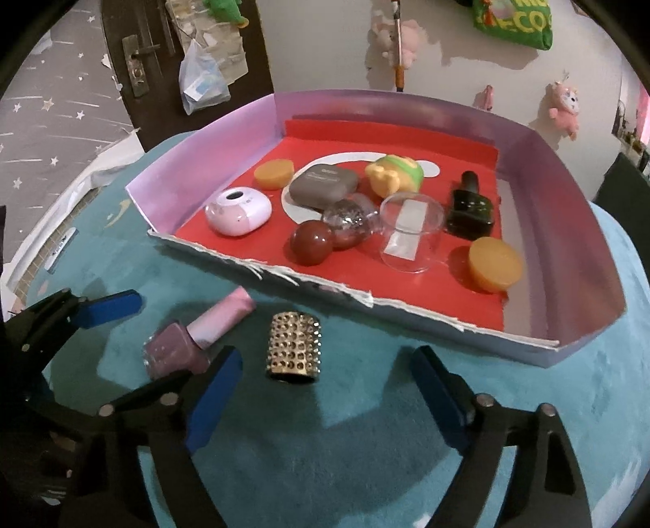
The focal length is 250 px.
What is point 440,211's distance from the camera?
12.7 cm

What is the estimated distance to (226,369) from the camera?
95 millimetres

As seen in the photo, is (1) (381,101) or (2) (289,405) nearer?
(2) (289,405)

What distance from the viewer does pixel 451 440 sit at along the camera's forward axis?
6.3 centimetres

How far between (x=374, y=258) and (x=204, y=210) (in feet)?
0.53

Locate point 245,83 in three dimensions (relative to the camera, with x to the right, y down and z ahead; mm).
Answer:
(-378, -940, 859)

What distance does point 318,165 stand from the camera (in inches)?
7.96

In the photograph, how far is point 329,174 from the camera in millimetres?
189

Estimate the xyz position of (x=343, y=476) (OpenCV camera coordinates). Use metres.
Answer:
(0.008, 0.089, 0.088)

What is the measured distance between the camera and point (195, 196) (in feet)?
0.69

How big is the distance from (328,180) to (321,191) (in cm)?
1.3

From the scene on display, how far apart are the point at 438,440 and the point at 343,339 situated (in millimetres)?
73

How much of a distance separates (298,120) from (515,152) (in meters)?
0.26

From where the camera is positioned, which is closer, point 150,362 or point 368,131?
point 150,362

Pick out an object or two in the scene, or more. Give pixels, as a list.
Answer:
- box (569, 228)

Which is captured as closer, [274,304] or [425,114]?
[274,304]

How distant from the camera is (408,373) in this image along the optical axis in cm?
11.4

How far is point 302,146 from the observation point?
26.6 centimetres
